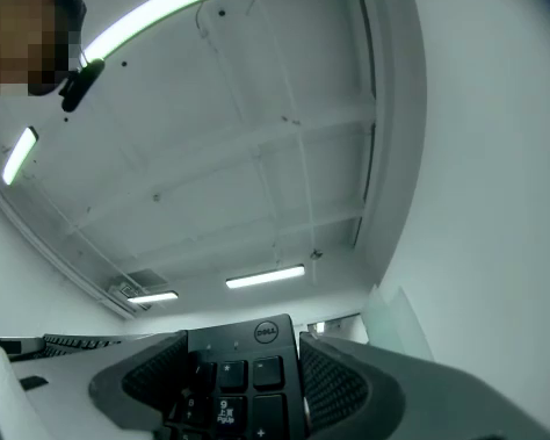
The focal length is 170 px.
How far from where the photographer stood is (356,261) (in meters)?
3.18

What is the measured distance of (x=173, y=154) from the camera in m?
1.87

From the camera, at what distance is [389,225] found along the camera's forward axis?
2.24 m

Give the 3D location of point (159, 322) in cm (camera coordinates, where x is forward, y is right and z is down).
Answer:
(271.0, -233.8, 207.9)

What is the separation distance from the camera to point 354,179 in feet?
8.68

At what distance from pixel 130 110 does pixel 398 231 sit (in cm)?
341.3

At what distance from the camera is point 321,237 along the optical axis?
10.826 ft

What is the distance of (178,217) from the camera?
2.44 m

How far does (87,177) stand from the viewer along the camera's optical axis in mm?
1619

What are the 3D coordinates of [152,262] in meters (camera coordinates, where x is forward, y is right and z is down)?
(2.669, -2.251, 0.750)

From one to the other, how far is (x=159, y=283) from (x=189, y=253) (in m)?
1.62

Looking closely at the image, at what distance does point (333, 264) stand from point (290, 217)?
1284 mm

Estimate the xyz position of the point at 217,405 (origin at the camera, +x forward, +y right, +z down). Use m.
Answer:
(0.051, -0.023, 0.086)

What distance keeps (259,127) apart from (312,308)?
2687 mm

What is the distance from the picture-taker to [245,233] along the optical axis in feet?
9.07

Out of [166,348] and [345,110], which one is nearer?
[166,348]

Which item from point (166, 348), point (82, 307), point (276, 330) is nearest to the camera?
point (166, 348)

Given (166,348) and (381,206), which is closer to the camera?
(166,348)

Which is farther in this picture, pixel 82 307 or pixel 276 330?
pixel 82 307

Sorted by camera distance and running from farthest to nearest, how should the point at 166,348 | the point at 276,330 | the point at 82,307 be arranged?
1. the point at 82,307
2. the point at 276,330
3. the point at 166,348

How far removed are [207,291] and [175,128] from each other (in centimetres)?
292.8

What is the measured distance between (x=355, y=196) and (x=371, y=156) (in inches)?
31.04

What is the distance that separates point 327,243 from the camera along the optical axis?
3.43 metres
